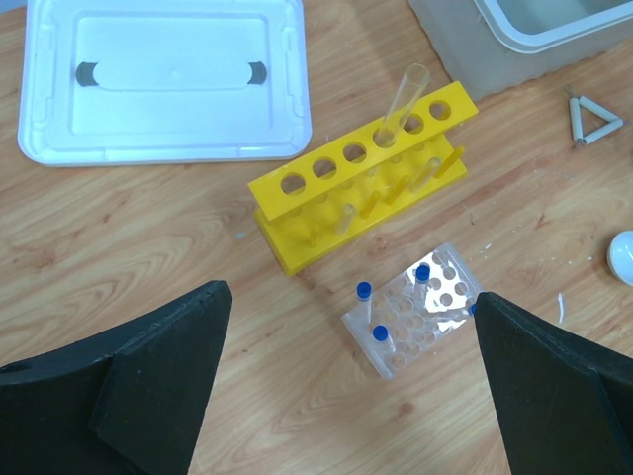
In this image, is point (274,32) over 8.4 inches away from the camera?

yes

So how far away from us is point (218,204) in this picture?

It's roughly 18.2 inches from the lens.

How much distance separates the camera from point (458,455)?

Approximately 16.4 inches.

Now find how far point (274,32) is from point (116,242).

Somewhere around 11.6 inches.

Estimate depth: point (277,132).

Roughly 18.8 inches.

What is the true 3D distance from point (277,132) to point (218,204)?

Roughly 4.0 inches in a straight line.

From the viewpoint of this shot, is point (516,380) under 9 inches away?

yes

Say the depth of point (122,301).

About 17.2 inches.

